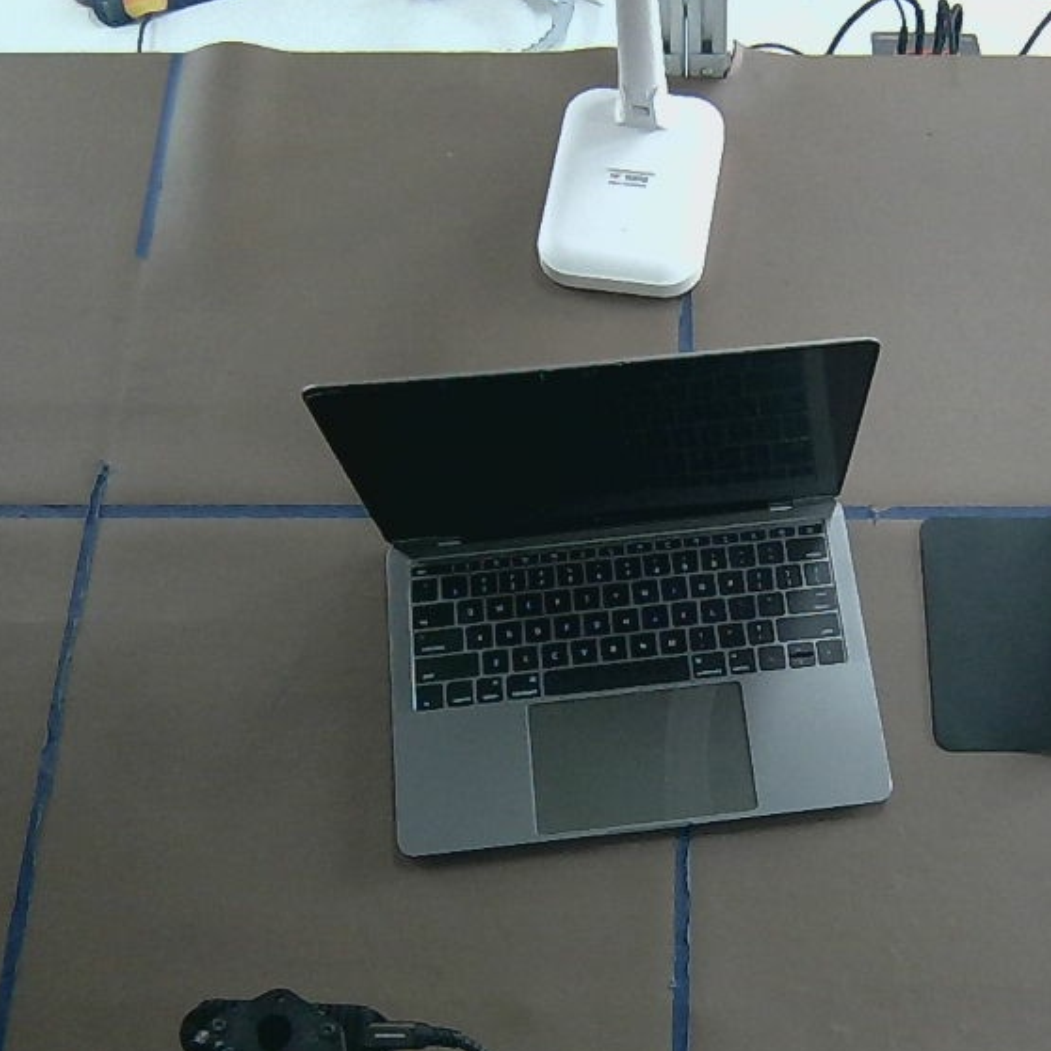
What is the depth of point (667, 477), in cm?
89.1
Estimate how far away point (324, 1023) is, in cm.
54.5
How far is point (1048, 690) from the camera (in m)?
0.85
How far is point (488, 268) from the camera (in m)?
0.97
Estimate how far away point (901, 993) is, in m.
0.79
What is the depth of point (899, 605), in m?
0.87
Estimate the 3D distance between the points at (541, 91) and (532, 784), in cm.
56.2
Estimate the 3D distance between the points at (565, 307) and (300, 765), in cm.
37.9
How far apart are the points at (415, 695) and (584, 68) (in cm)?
52.6
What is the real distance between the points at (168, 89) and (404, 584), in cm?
47.8
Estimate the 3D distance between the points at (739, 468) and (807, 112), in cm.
32.8
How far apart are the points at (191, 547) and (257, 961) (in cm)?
28.7
